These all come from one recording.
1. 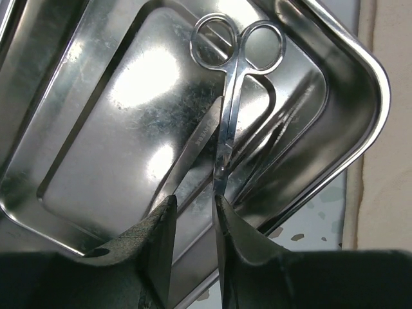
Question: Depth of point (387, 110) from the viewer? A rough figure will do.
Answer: Approximately 0.11 meters.

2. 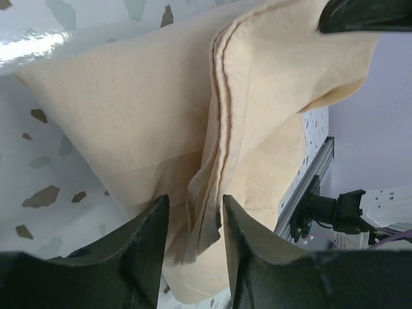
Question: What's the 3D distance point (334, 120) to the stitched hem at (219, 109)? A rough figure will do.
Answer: Approximately 0.75 meters.

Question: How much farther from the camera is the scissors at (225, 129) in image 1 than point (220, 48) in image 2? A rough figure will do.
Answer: 0.03 meters.

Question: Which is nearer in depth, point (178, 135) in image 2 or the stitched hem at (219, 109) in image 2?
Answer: The stitched hem at (219, 109) in image 2.

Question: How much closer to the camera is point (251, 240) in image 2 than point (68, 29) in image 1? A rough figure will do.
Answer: 0.06 meters.

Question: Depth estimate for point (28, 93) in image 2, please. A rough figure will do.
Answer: Approximately 0.14 meters.

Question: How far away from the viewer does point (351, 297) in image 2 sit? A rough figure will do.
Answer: Approximately 0.03 meters.

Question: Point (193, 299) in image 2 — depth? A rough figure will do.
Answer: Approximately 0.23 meters.

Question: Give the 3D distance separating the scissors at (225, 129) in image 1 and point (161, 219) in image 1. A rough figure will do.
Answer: Approximately 0.07 meters.

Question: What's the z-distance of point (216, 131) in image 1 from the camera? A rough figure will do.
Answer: Approximately 0.16 meters.

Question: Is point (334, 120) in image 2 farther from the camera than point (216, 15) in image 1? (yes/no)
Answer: Yes.

